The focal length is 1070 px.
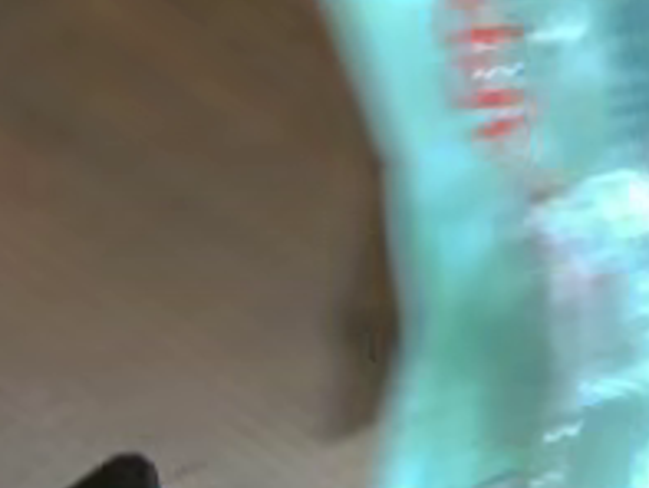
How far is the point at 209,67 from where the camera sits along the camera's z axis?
0.134 m

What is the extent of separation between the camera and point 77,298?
144 millimetres

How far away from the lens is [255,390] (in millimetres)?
153

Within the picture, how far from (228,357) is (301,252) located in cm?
1.8

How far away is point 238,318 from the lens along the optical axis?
14.8cm

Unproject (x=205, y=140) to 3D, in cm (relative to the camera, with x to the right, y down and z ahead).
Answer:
(-1.4, -1.3, 13.7)

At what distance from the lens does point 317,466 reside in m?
0.159

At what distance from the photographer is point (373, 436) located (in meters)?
0.159

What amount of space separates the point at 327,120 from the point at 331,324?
0.029m

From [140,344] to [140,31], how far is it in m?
0.042

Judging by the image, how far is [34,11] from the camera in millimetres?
129

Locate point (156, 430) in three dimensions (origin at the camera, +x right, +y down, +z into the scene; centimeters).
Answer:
(-2.2, 2.5, 15.3)

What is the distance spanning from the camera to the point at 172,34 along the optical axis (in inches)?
5.18

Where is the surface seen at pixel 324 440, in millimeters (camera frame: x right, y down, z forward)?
(1, 27, 158)

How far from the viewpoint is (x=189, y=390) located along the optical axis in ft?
0.496
